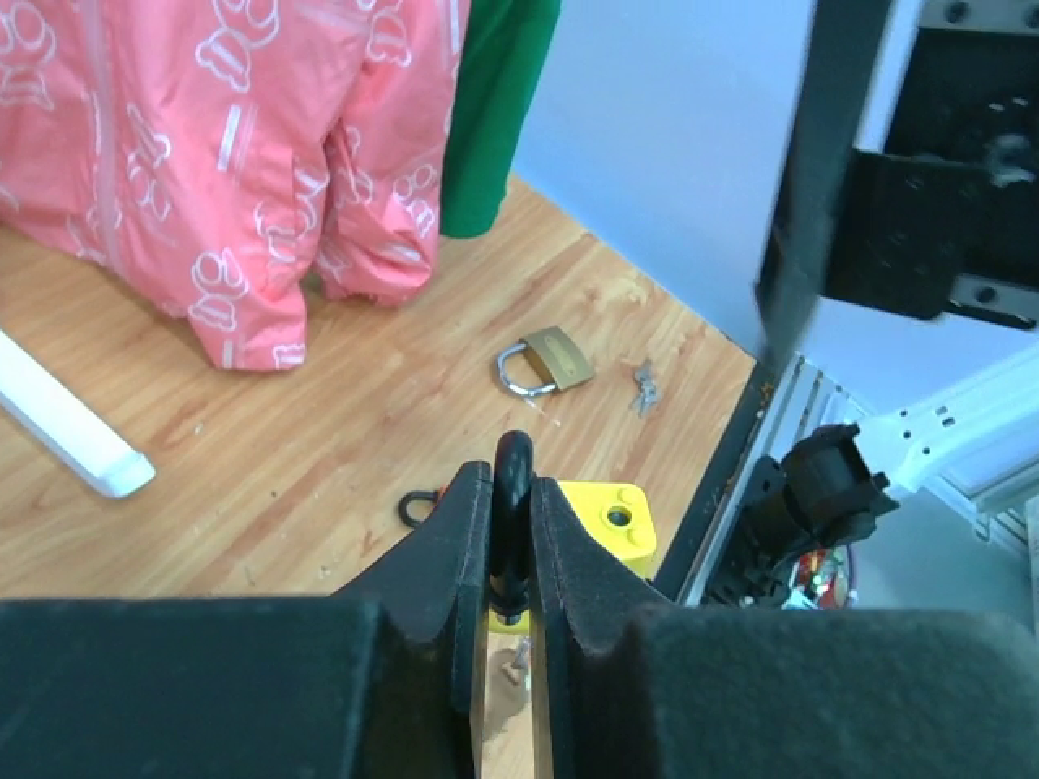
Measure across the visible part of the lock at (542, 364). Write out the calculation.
Real size: about 5.9 cm
Opposite edges: (531, 335), (553, 391)
Size in the image = sqrt((553 - 531)^2 + (391 - 335)^2) = 60 px
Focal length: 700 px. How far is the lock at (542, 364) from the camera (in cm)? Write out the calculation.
Depth = focal length * real size / size in the image = 700 * 5.9 / 60 = 68.8 cm
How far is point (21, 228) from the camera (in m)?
0.53
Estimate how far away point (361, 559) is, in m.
0.50
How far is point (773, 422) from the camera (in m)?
0.79
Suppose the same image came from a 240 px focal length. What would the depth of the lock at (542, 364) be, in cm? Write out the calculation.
Depth = focal length * real size / size in the image = 240 * 5.9 / 60 = 23.6 cm
